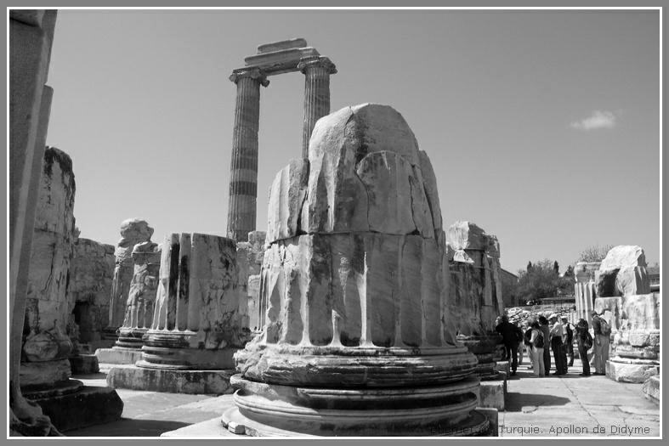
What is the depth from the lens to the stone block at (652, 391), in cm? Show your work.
Opposite edges: (657, 375), (657, 404)
Real size across the line of sight ≈ 36.1 cm
Size in the image = 404 − 375 = 29 px
Focal length ≈ 560 px
Depth = focal length × real size / size in the image = 560 × 36.1 / 29 = 697.1 cm
